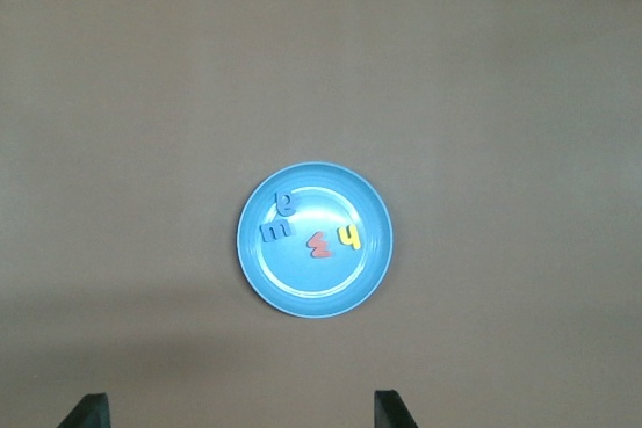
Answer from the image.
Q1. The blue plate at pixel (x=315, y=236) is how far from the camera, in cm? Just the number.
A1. 58.3

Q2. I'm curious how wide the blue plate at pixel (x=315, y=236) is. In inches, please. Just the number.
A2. 7.8

